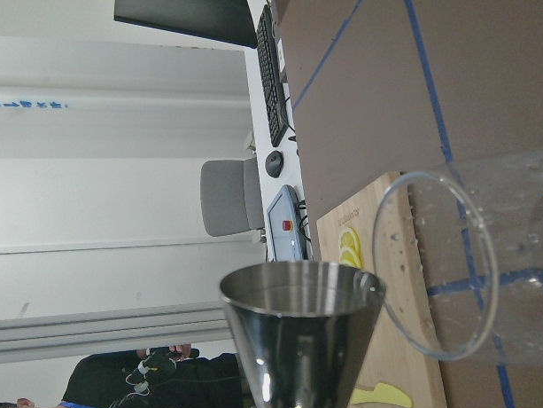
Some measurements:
Looking at point (351, 114) and point (206, 98), what sits nearer the lens is point (351, 114).
In this image, the depth of point (423, 154) is roughly 45.0cm.
Comparing point (422, 283) and point (109, 205), the more distant object is point (109, 205).
The z-distance from the camera to point (484, 314) is 11.7cm.
